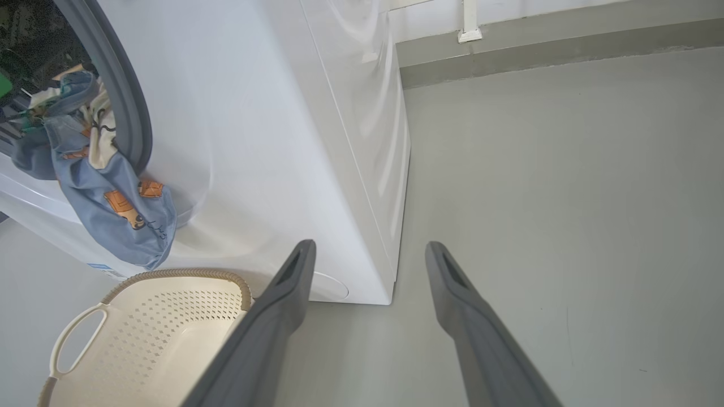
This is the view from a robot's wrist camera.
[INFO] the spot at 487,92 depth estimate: 29.2 inches
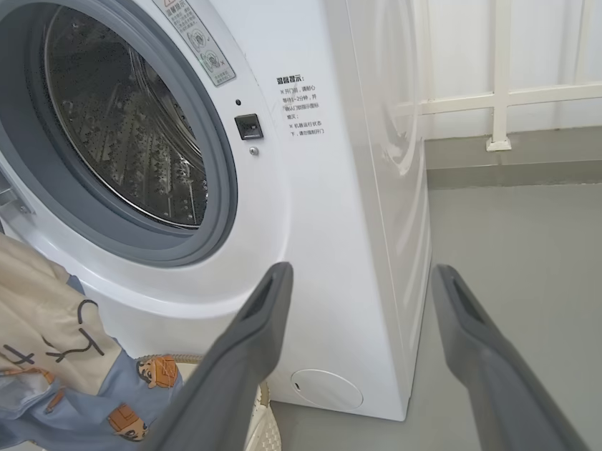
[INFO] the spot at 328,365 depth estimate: 18.8 inches
